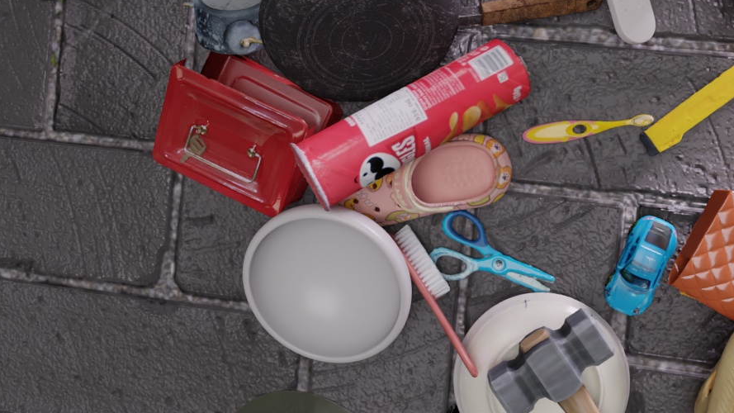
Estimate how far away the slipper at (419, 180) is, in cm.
78.2
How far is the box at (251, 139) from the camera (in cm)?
81.0
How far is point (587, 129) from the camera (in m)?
0.780
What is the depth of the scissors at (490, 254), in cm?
80.2
